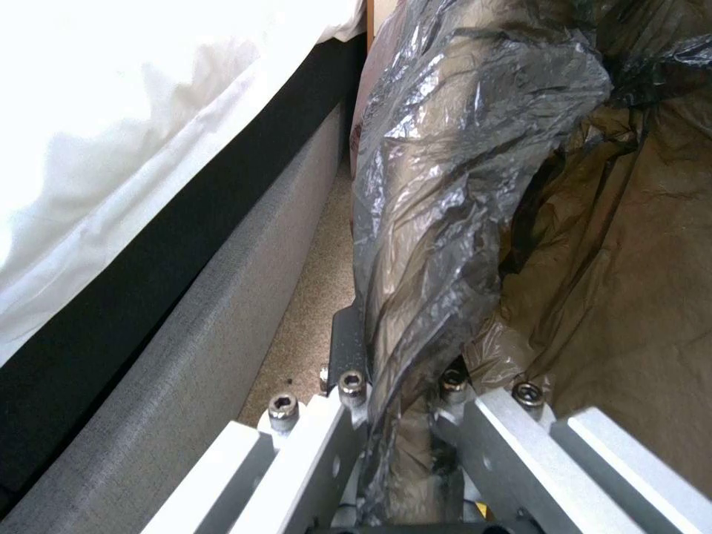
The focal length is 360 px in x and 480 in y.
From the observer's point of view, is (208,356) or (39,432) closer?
(39,432)

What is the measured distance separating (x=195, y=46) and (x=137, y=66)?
52mm

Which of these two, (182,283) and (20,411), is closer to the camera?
(20,411)

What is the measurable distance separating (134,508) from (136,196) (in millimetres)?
233

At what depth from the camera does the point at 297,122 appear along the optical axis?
1.825ft

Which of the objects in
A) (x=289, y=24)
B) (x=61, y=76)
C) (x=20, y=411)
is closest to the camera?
(x=61, y=76)

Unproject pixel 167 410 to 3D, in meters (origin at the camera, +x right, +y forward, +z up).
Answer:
(-0.190, 0.368, -0.108)

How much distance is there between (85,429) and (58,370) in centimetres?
6.2

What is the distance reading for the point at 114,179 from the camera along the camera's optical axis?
25.2cm

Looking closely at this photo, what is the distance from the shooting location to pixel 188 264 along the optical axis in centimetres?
40.5

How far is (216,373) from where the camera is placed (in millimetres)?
440

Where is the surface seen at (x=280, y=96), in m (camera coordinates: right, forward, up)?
(-0.097, 0.476, 0.171)

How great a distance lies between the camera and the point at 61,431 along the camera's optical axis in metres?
0.309

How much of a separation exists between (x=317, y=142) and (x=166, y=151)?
39.4cm

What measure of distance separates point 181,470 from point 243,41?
0.351m

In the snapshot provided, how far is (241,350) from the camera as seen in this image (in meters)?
0.493

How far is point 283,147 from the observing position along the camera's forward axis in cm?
53.7

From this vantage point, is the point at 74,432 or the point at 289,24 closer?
the point at 74,432

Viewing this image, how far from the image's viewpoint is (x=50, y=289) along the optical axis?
0.777 ft

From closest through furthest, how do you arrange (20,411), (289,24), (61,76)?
(61,76) → (20,411) → (289,24)

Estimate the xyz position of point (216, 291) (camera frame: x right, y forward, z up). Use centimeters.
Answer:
(-16.5, 43.2, -1.9)

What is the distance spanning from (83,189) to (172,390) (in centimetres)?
18.9

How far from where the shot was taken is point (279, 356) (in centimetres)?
58.6
